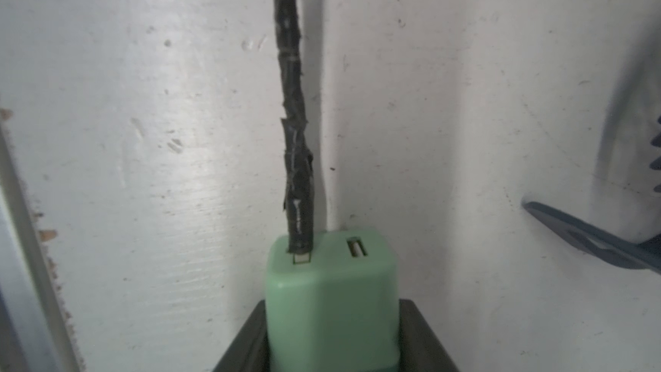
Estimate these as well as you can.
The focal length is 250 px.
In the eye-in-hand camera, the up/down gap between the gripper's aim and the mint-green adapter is 2.4 cm up.
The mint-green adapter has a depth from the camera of 6.9 cm.
